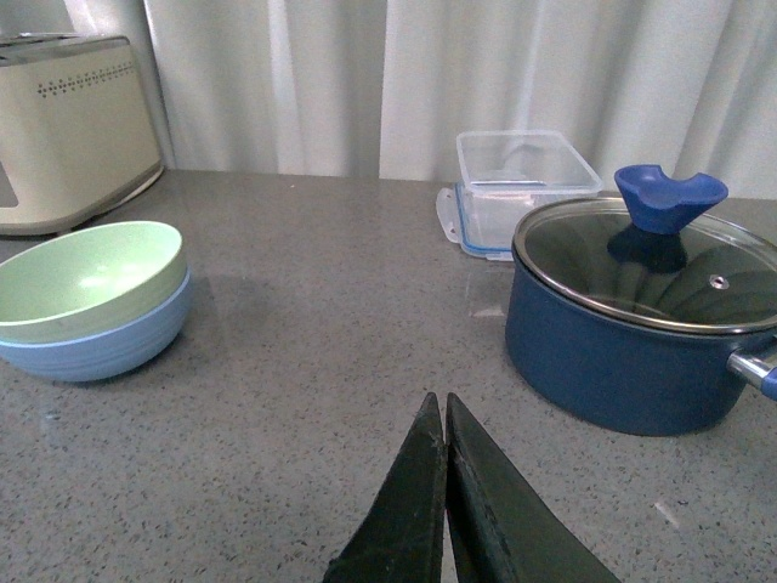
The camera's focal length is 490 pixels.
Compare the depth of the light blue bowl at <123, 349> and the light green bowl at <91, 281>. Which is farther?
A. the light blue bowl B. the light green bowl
B

